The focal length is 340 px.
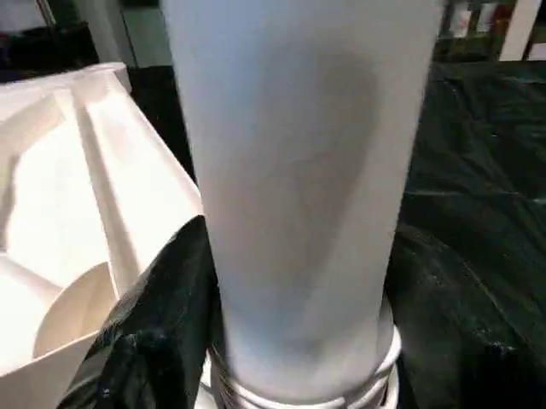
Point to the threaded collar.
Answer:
(386, 367)

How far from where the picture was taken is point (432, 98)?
35.5cm

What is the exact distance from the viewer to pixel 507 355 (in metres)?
0.057

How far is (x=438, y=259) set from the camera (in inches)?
3.01

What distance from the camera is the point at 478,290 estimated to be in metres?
0.069

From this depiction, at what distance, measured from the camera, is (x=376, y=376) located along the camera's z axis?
82mm

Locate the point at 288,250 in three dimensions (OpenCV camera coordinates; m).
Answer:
(0.003, 0.007, 0.057)

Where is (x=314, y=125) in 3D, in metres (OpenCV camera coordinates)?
(0.006, -0.011, 0.044)

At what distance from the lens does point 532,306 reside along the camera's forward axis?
13.7 cm

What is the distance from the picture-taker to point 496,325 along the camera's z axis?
6.1 centimetres

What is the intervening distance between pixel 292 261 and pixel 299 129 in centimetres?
2.4

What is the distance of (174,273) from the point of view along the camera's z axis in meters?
0.071
